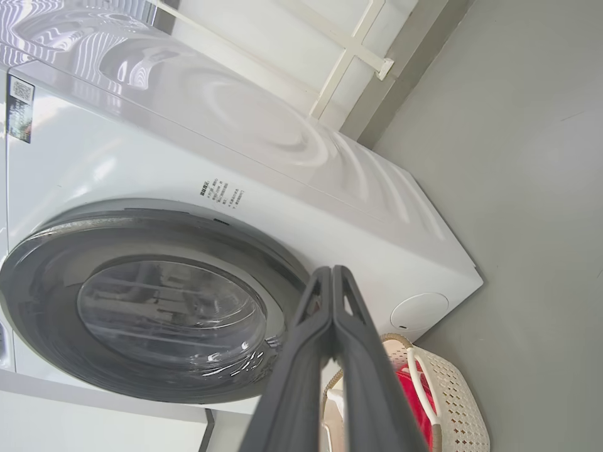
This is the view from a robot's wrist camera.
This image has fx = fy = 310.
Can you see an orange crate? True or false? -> false
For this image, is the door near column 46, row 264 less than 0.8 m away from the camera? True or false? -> true
